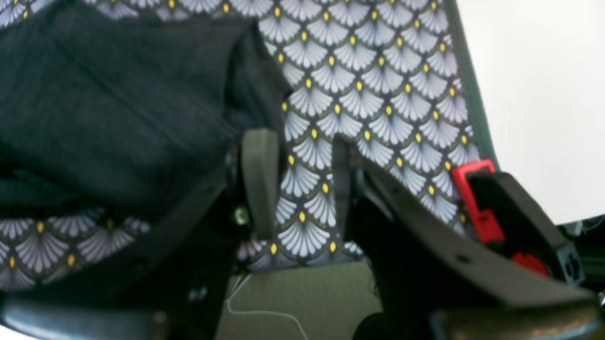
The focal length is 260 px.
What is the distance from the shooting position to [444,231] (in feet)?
0.212

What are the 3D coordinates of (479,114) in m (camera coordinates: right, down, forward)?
(0.141, -0.045, 0.206)

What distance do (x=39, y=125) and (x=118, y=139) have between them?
0.129ft

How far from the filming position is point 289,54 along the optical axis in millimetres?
197

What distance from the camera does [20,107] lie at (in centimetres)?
13.4

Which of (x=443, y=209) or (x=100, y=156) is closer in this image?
(x=100, y=156)

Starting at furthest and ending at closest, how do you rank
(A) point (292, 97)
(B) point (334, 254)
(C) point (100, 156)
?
1. (A) point (292, 97)
2. (B) point (334, 254)
3. (C) point (100, 156)

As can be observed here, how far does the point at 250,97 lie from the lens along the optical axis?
5.81 inches

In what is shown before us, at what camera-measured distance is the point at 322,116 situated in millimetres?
190

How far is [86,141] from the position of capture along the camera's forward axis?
133 mm

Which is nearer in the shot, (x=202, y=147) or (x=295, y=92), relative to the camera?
(x=202, y=147)

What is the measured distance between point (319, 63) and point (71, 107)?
156 mm

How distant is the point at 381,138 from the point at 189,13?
6.68 inches

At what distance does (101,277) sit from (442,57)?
0.822 feet

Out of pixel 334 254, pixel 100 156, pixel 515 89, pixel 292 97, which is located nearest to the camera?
pixel 100 156

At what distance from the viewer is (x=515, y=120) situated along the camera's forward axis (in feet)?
0.686

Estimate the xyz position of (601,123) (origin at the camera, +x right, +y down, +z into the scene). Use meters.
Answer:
(0.261, -0.040, 0.221)

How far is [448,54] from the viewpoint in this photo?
0.213 metres

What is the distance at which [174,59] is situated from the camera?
14.2cm

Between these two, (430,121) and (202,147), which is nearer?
(202,147)

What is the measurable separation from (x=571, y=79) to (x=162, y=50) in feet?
1.077

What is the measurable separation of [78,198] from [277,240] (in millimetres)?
121

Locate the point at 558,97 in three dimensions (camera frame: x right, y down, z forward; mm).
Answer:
(221, -62, 220)
